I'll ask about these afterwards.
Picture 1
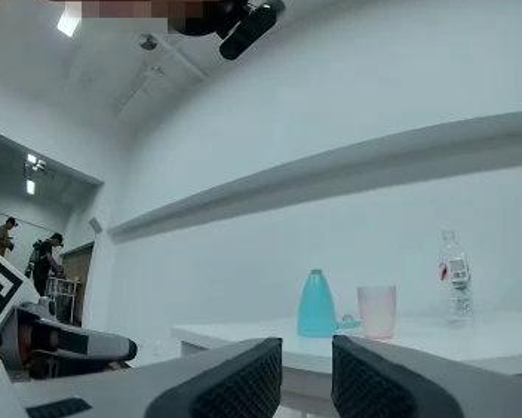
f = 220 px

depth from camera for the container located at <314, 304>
412 millimetres
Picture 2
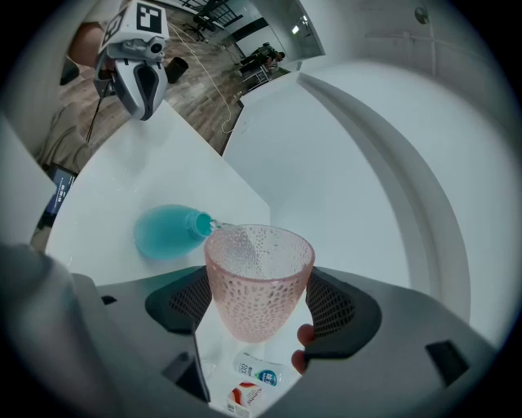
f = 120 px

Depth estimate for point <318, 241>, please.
505 millimetres
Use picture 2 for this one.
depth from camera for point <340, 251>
440 millimetres
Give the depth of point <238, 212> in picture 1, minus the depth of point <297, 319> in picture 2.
1099 millimetres
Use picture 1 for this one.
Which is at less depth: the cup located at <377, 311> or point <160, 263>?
the cup located at <377, 311>
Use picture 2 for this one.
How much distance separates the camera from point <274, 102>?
1700 millimetres
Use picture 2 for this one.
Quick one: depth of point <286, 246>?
100 millimetres
